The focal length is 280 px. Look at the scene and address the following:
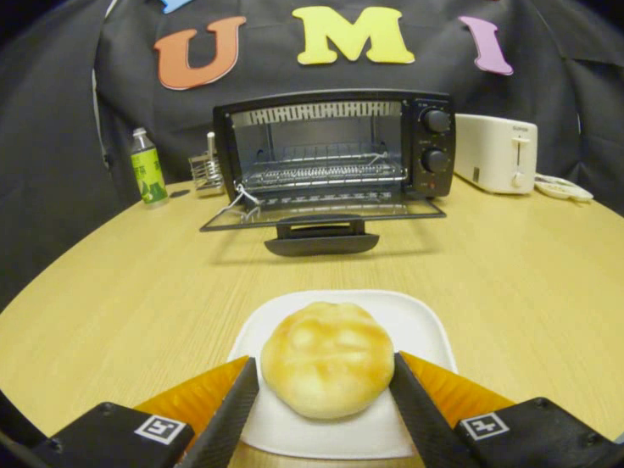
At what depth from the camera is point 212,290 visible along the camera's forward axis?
24.1cm

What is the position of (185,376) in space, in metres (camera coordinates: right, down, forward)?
(-0.087, 0.106, 0.149)

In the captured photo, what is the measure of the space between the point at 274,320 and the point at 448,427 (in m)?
0.146

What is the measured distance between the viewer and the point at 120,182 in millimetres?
786

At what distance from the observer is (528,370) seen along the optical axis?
117 mm

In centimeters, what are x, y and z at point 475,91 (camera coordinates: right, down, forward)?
(49.2, -52.6, 64.3)

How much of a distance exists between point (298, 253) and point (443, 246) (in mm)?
154

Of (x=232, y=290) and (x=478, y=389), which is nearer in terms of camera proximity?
(x=478, y=389)

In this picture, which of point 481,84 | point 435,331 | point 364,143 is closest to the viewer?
point 435,331

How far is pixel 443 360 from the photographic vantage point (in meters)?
0.135

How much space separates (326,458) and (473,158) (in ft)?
1.790

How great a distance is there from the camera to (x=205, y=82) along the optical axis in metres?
0.668

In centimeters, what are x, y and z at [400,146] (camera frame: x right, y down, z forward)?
(12.1, -14.3, 35.6)

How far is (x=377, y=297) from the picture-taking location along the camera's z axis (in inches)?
7.61

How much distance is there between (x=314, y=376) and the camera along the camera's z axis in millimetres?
107

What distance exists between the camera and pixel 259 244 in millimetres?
315

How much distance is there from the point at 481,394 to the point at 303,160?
0.526 meters

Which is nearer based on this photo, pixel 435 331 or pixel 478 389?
pixel 478 389

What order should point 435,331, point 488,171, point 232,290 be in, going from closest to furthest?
point 435,331 < point 232,290 < point 488,171

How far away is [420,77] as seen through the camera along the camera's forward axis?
64.7cm

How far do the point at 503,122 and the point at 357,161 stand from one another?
0.918 feet

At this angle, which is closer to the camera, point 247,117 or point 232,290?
point 232,290

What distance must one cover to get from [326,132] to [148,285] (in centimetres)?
46.0
